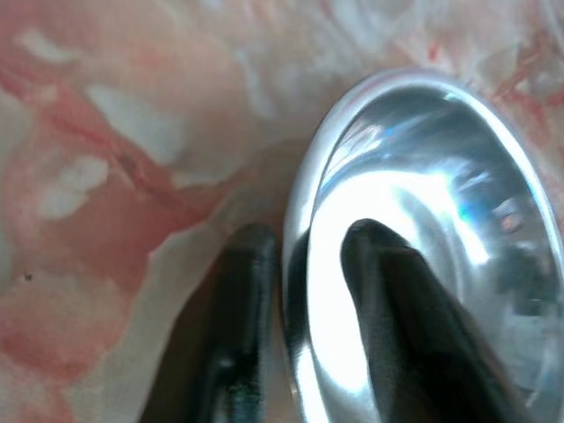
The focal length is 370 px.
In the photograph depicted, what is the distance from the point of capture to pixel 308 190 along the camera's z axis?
105 millimetres

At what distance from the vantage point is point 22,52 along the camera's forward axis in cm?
10.6

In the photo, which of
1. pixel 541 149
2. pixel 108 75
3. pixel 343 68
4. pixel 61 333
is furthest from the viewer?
pixel 541 149

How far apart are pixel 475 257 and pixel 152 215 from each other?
0.507 ft

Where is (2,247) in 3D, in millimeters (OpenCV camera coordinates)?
(-71, 9, 93)

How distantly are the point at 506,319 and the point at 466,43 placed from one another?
19.2 cm

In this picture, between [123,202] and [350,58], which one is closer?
[123,202]

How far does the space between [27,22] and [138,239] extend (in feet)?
0.235

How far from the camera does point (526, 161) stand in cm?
16.7

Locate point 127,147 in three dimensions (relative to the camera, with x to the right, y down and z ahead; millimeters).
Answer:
(-49, -20, 116)

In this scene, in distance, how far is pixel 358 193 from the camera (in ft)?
0.516

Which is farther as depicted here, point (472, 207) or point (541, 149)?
point (541, 149)

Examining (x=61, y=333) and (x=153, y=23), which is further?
(x=153, y=23)

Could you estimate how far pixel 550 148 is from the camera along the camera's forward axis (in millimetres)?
305

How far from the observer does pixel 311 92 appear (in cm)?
16.1

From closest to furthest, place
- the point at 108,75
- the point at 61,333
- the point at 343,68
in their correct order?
the point at 61,333 → the point at 108,75 → the point at 343,68

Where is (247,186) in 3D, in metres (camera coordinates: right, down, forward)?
(-0.013, -0.009, 0.135)

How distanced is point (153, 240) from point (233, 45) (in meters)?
0.083

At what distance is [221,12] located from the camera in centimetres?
14.5

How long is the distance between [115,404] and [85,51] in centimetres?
10.5

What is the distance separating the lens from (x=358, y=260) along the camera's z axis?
8.5 centimetres

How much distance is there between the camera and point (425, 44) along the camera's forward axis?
8.90 inches
